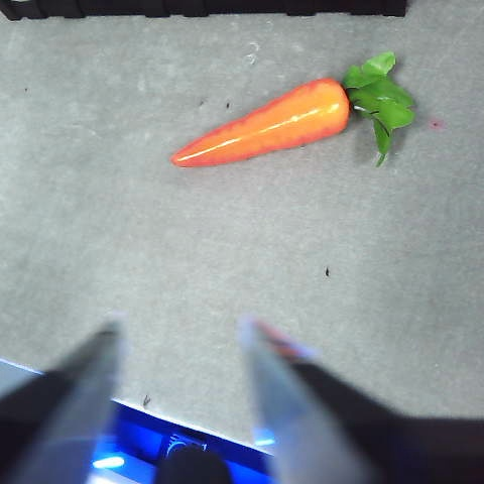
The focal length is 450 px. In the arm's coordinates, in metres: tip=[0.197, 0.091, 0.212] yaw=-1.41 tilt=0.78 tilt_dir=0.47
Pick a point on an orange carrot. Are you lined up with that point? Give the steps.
Orange carrot: at (311, 113)
Where the gripper would land if lowered vertically: (265, 377)
Offset right in the picture ≈ 0.046 m
Offset up in the picture ≈ 0.178 m
Picture right, in the arm's axes = (cos(yaw), sin(yaw)) = (cos(-1.41), sin(-1.41)) = (0.160, -0.987)
Picture up, in the arm's axes = (-sin(yaw), cos(yaw)) = (0.987, 0.160)
Move = offset right · picture right + offset up · picture up = 0.046 · (0.160, -0.987) + 0.178 · (0.987, 0.160) = (0.183, -0.017) m
Goal = tip + move = (0.197, 0.091) + (0.183, -0.017) = (0.380, 0.074) m
Length of the move = √(0.183² + (-0.017)²) = 0.184 m
Lined up (within 0.02 m)? 0.184 ≥ 0.02, so no
